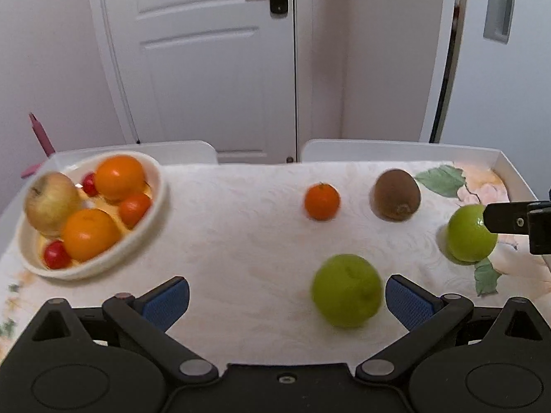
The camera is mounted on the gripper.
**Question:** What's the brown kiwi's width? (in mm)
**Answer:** about 52 mm

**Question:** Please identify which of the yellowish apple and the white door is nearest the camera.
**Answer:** the yellowish apple

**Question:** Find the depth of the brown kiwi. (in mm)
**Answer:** about 289 mm

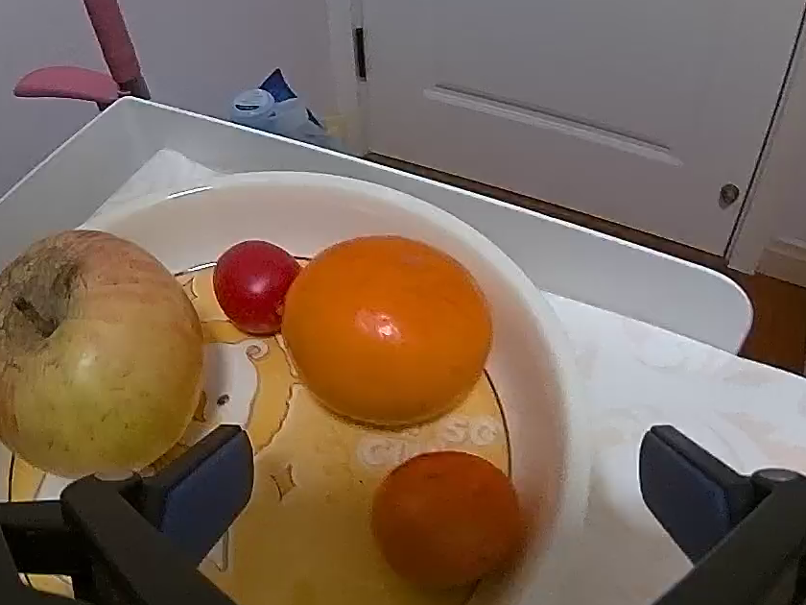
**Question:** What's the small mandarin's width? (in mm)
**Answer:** about 38 mm

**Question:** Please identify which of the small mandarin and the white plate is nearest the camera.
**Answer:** the small mandarin

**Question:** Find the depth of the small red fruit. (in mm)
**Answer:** about 227 mm

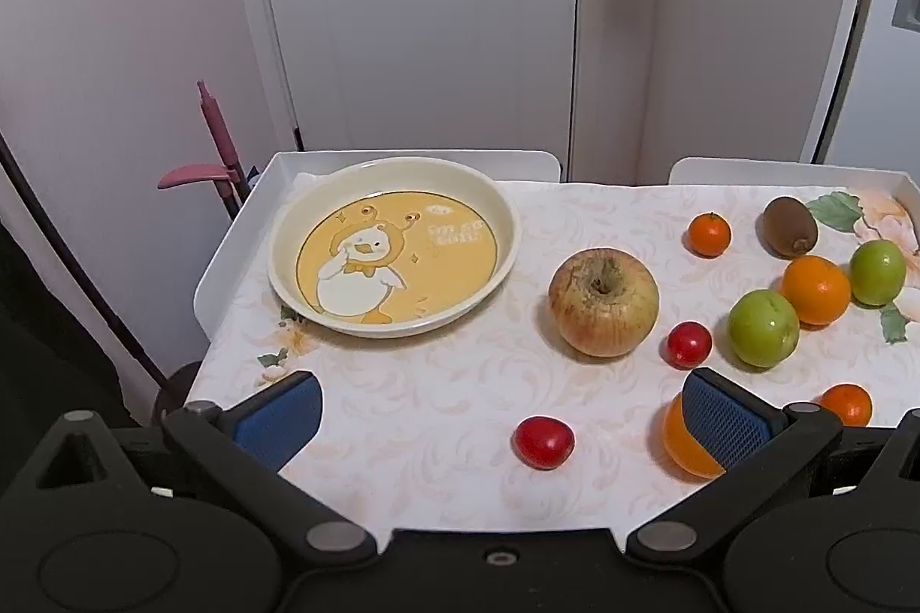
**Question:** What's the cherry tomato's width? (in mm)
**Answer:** about 35 mm

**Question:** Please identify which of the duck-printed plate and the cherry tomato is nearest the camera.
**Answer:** the cherry tomato

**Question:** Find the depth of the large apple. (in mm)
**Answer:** about 341 mm

